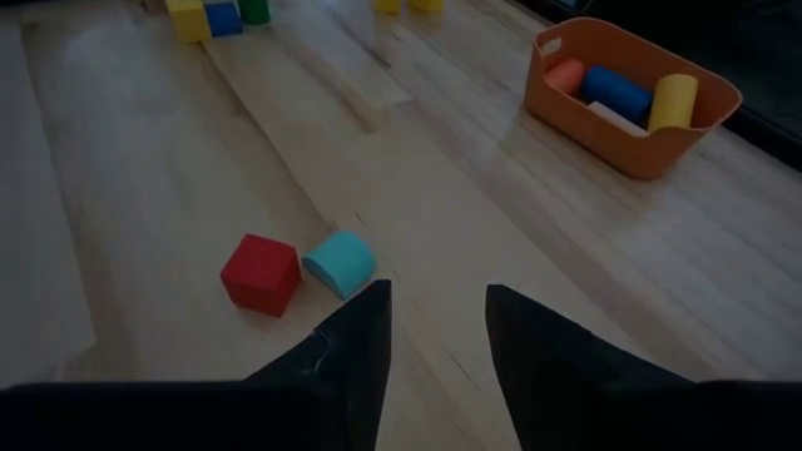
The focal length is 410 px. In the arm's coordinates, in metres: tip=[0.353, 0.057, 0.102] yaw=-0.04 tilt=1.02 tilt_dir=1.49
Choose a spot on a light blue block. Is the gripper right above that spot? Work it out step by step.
Light blue block: at (340, 262)
Going straight down, the gripper lands at: (412, 413)
Error right in the image ≈ -0.042 m
Error up in the image ≈ 0.077 m
Image right, in the arm's axes = (cos(yaw), sin(yaw)) = (cos(-0.04), sin(-0.04)) = (0.999, -0.040)
Image up, in the arm's axes = (-sin(yaw), cos(yaw)) = (0.040, 0.999)
Move = error right × image right + error up × image up = -0.042 × (0.999, -0.040) + 0.077 × (0.040, 0.999) = (-0.039, 0.079) m
Target = tip + move = (0.353, 0.057) + (-0.039, 0.079) = (0.314, 0.136) m
Length of the move = √((-0.039)² + 0.079²) = 0.088 m
Lined up (within 0.02 m)? 0.088 ≥ 0.02, so no
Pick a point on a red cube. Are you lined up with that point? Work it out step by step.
Red cube: at (261, 274)
Going straight down, the gripper lands at: (412, 413)
Error right in the image ≈ -0.080 m
Error up in the image ≈ 0.058 m
Image right, in the arm's axes = (cos(yaw), sin(yaw)) = (cos(-0.04), sin(-0.04)) = (0.999, -0.040)
Image up, in the arm's axes = (-sin(yaw), cos(yaw)) = (0.040, 0.999)
Move = error right × image right + error up × image up = -0.080 × (0.999, -0.040) + 0.058 × (0.040, 0.999) = (-0.078, 0.061) m
Target = tip + move = (0.353, 0.057) + (-0.078, 0.061) = (0.275, 0.118) m
Length of the move = √((-0.078)² + 0.061²) = 0.099 m
Lined up (within 0.02 m)? 0.099 ≥ 0.02, so no
